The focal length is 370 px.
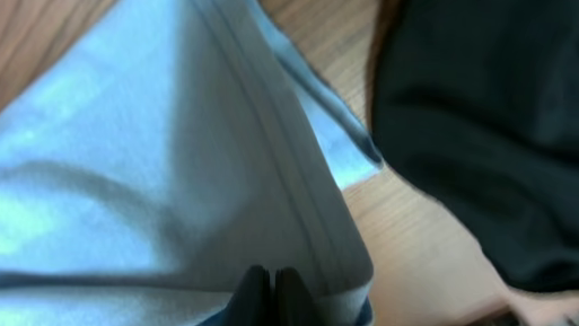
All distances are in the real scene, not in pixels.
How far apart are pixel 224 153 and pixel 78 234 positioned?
0.096 m

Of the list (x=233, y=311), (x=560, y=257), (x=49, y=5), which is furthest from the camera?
(x=560, y=257)

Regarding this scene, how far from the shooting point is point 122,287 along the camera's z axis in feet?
0.688

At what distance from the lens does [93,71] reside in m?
0.165

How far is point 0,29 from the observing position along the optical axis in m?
0.153

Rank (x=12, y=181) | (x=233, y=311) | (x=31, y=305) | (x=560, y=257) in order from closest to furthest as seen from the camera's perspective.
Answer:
1. (x=233, y=311)
2. (x=12, y=181)
3. (x=31, y=305)
4. (x=560, y=257)

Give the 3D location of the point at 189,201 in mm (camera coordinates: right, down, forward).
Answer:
(-54, 20, 194)

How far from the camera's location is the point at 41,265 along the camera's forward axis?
0.670 feet

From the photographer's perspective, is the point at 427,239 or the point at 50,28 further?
the point at 427,239

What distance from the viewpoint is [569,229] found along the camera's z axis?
24.6 cm

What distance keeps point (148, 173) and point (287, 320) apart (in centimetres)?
14.4

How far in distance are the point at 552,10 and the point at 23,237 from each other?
287 millimetres

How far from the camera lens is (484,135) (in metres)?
0.204

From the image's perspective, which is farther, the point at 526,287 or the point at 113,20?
the point at 526,287

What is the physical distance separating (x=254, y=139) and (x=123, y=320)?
133mm

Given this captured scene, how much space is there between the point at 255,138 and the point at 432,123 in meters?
0.095

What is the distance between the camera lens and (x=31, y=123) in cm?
17.4

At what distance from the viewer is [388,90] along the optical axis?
188mm

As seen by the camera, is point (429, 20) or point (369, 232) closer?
point (429, 20)

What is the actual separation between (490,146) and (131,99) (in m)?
0.192

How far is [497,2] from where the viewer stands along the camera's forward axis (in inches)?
6.34

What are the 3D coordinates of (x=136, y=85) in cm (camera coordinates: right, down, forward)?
(-7.3, -3.7, 16.9)

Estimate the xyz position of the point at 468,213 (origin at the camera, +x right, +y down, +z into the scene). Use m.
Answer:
(0.108, 0.030, 0.226)
